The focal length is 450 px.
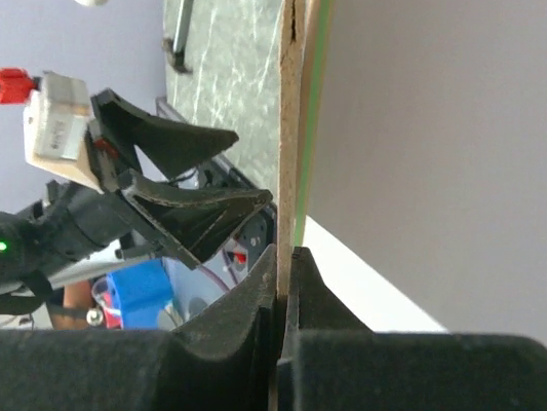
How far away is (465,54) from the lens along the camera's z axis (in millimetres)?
263

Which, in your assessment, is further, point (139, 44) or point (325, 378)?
point (139, 44)

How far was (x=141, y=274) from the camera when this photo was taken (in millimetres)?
1014

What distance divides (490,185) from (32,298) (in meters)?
0.327

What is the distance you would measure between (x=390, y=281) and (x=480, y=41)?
202 millimetres

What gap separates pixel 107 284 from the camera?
104.4 centimetres

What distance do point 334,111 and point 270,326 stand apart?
1.070 feet

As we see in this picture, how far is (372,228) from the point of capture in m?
0.379

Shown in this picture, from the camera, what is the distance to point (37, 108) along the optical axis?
0.885ft

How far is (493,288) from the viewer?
284 mm

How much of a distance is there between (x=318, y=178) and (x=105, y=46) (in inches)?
18.35

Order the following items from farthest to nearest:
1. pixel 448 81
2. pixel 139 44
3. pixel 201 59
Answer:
pixel 139 44
pixel 201 59
pixel 448 81

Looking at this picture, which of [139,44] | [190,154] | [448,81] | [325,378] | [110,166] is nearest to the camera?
[325,378]

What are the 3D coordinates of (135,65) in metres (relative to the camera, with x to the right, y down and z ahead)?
(-0.224, -0.230, 0.742)

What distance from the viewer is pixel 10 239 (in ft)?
0.957

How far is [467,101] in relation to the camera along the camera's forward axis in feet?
0.883

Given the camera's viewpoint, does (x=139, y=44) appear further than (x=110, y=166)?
Yes

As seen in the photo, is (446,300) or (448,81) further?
(446,300)

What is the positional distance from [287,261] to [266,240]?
427 millimetres

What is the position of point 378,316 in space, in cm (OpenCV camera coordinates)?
(9.5, 10.0, 39.8)

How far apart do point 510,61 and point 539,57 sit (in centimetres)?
1.6

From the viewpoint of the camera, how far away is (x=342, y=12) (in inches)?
13.69

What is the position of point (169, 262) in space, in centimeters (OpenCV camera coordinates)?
(-22.2, 12.3, 98.5)
